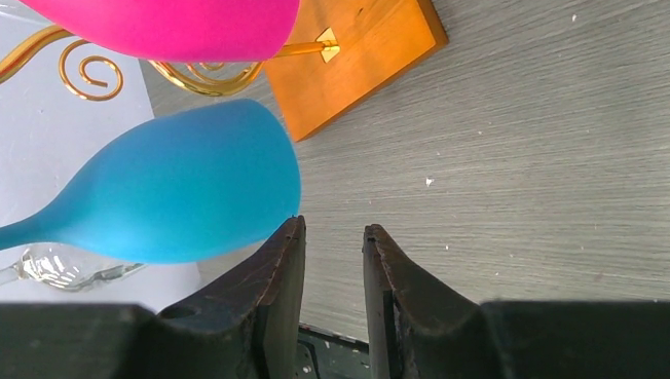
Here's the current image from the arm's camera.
Which sits closer to the camera, the surface at x=157, y=256 or the surface at x=509, y=166, in this frame?

The surface at x=157, y=256

Determine the distance from the surface at x=509, y=166 to the surface at x=157, y=256.

~254 millimeters

How far is the surface at x=657, y=188 from where the picture was taken?

~268 millimeters

how far away is the surface at x=384, y=316 from the camera in this shot

~82 millimeters

Say the depth of the surface at x=562, y=186.

~310 millimeters

Compute the depth of the surface at x=207, y=251 in camera coordinates.

~221 millimeters

i need the depth for the surface at x=459, y=222

~384 millimeters

